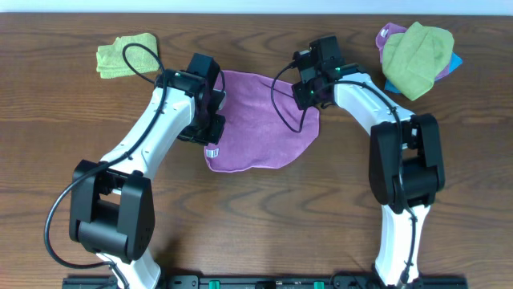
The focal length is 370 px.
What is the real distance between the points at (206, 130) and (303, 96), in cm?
26.2
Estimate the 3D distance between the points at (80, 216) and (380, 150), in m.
0.412
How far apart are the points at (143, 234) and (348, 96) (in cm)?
41.3
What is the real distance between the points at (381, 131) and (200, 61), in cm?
34.7
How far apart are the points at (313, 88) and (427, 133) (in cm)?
34.5
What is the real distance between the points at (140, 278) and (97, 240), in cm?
17.0
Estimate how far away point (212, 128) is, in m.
0.764
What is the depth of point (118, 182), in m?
0.470
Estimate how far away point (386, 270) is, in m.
0.658
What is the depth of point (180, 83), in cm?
58.8
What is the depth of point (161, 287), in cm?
69.1
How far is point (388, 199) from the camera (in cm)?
53.6
